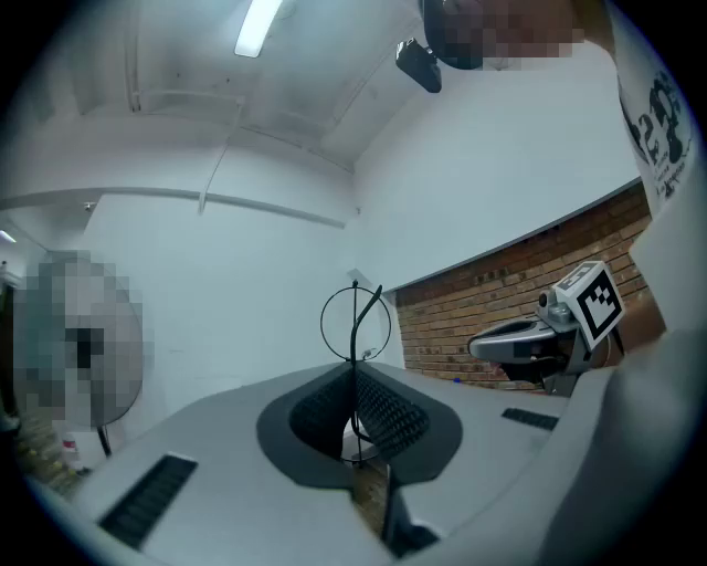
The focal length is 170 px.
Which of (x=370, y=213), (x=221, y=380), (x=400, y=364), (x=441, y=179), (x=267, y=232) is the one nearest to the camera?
(x=221, y=380)

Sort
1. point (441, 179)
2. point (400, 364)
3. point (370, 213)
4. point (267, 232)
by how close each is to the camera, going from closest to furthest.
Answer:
point (441, 179)
point (267, 232)
point (400, 364)
point (370, 213)

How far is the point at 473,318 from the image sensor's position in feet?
3.144

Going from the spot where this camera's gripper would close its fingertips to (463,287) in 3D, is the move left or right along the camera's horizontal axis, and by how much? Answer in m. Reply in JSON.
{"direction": "right", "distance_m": 0.748}

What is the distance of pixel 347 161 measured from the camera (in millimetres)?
1885

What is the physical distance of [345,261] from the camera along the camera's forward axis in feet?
5.104

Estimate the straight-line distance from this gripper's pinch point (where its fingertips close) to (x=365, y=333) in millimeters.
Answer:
1424

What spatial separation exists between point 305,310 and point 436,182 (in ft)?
4.386

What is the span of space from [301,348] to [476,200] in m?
1.500

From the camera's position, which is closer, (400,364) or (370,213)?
(400,364)

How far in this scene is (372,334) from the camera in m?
1.420

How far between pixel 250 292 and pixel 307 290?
42.3 centimetres

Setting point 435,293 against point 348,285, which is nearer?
point 435,293

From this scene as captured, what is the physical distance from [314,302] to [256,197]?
38.31 inches

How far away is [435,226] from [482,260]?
384mm

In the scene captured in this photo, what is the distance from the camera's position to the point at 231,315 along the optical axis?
91.8 centimetres

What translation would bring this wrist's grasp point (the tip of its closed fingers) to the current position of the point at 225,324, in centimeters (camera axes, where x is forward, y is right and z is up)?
(77.5, -81.7, -21.9)

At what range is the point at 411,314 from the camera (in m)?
1.370

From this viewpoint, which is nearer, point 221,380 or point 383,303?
point 221,380

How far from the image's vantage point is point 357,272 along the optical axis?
4.830ft

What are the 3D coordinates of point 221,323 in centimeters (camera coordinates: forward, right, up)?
(87.1, -83.3, -26.4)

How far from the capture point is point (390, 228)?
4.423ft

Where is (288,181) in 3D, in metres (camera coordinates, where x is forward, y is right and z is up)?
(1.352, -0.602, 0.923)

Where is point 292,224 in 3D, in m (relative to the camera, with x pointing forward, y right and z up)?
(1.340, -0.530, 0.485)

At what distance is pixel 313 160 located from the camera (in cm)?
158.1

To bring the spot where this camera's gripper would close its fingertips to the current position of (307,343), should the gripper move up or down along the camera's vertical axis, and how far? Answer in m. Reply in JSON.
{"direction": "down", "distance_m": 0.399}

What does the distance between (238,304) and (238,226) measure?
1.940ft
